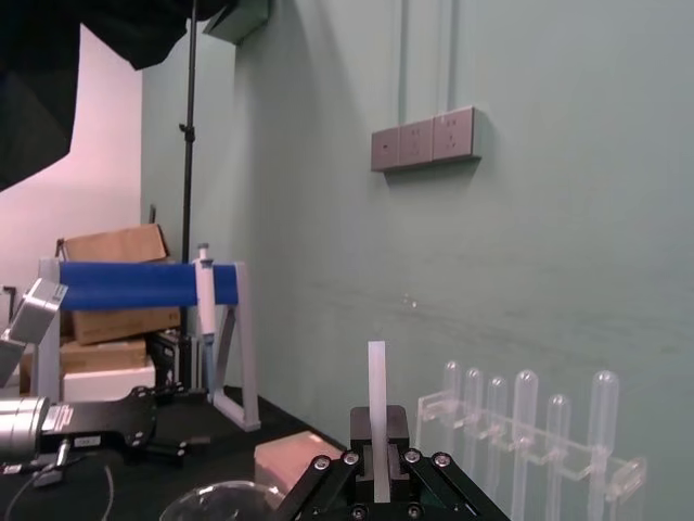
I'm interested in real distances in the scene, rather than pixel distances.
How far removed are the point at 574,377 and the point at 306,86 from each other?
998mm

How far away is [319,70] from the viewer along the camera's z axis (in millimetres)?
1164

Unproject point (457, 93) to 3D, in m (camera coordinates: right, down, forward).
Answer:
(0.205, -0.337, 0.827)

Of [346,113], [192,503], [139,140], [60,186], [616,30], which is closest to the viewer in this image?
[192,503]

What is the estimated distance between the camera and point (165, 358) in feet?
5.791

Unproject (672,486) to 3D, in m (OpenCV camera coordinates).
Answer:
(0.429, 0.293, 0.565)

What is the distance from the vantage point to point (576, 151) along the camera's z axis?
2.165 ft

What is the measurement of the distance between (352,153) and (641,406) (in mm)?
780

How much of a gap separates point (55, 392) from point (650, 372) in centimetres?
80.0

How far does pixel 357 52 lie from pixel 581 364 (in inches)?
33.60

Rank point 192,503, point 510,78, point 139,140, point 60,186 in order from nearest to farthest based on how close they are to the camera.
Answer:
point 192,503 < point 510,78 < point 60,186 < point 139,140

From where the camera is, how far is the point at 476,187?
2.609ft

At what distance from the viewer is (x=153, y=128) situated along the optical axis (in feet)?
7.777

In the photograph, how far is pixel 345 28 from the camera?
1.078m

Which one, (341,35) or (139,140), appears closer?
(341,35)

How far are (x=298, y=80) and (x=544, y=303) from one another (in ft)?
3.069

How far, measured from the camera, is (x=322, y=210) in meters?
1.156

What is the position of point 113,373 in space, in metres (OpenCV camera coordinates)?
(-0.943, 0.422, 1.678)

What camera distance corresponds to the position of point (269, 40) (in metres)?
1.368

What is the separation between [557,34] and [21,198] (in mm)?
2604

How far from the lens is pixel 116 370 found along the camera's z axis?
5.588 feet

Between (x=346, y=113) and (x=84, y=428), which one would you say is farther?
(x=346, y=113)
